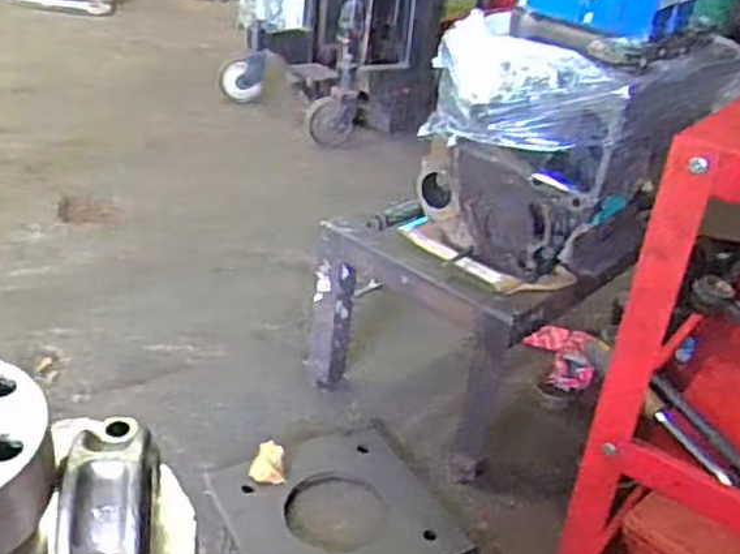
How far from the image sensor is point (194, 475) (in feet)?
3.980

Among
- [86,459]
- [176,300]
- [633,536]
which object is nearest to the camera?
[86,459]

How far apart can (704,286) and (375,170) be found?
131.3cm

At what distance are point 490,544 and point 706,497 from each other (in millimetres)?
502

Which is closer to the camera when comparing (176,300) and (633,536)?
(633,536)

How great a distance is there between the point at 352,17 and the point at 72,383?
4.755 ft

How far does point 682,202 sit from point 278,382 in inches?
36.37

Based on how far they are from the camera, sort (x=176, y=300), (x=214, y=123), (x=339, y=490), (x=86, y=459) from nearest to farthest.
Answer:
(x=86, y=459) → (x=339, y=490) → (x=176, y=300) → (x=214, y=123)

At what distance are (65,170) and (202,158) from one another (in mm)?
361

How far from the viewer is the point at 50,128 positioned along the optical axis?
92.75 inches

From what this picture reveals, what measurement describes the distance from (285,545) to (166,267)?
0.747 meters

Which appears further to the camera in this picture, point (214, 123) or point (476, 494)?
point (214, 123)

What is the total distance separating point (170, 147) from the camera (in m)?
2.336

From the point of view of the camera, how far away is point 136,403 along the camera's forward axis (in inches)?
54.42

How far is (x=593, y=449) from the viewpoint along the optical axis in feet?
2.695

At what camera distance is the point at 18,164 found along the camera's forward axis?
210.3 cm

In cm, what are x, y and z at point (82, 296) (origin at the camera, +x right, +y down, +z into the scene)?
(-56.6, 3.9, 158.1)

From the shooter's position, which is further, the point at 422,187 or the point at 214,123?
the point at 214,123

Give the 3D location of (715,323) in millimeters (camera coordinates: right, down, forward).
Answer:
(442, 60, 1032)

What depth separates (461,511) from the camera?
1.250 meters

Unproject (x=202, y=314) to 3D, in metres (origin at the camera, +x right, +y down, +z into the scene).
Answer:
(-0.315, 0.071, 1.512)

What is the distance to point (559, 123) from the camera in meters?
1.047

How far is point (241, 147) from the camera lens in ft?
7.645
